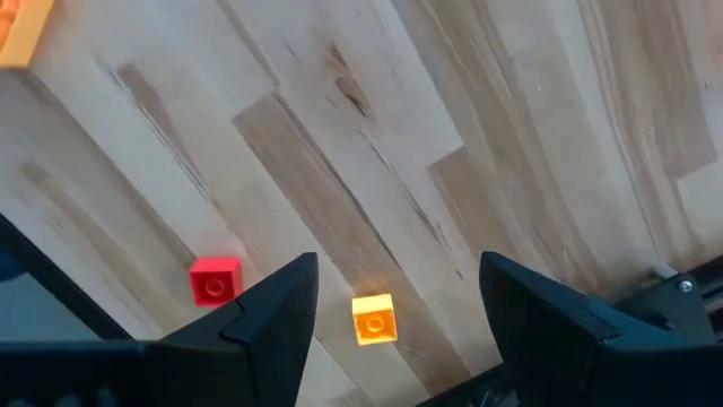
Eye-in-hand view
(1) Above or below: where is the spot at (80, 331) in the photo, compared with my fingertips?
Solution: below
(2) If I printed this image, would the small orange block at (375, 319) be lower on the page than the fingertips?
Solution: yes
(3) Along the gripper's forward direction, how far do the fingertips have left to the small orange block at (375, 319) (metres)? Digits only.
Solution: 0.142
